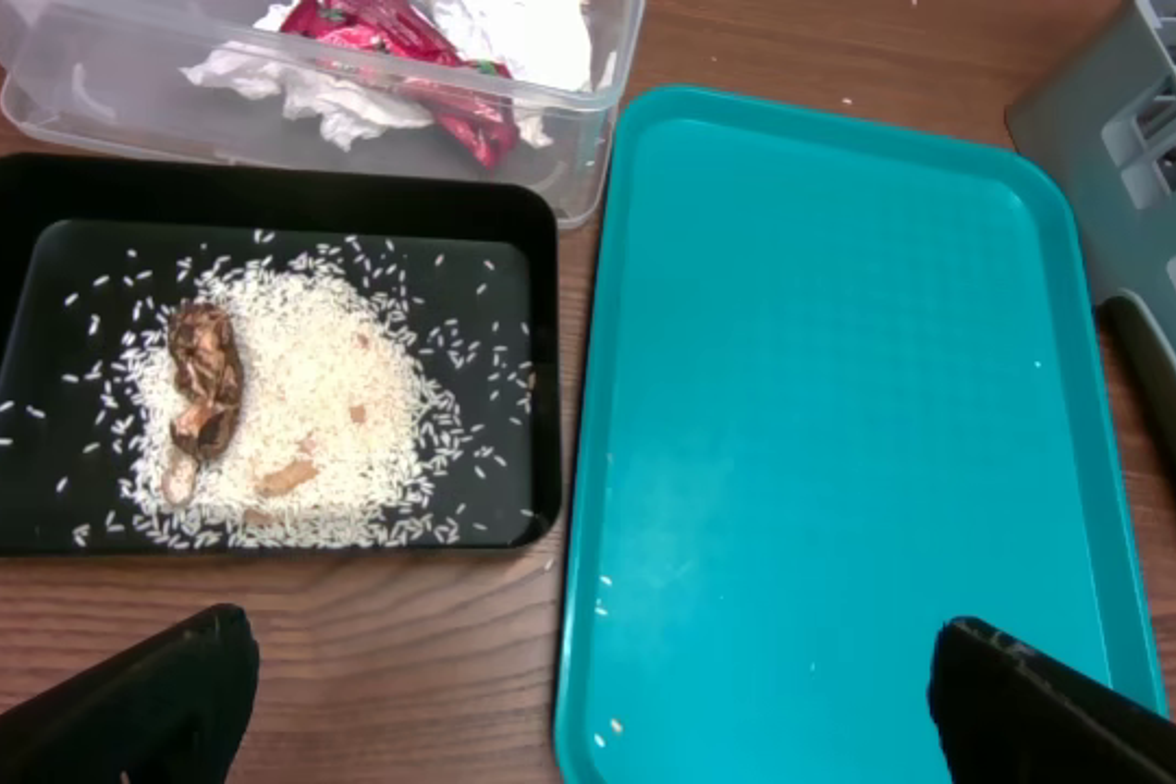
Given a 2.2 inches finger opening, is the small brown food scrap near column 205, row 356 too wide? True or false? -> false
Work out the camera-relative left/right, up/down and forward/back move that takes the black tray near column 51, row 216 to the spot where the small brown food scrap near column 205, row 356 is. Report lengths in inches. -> 3.8 inches right, 2.8 inches down and 1.3 inches back
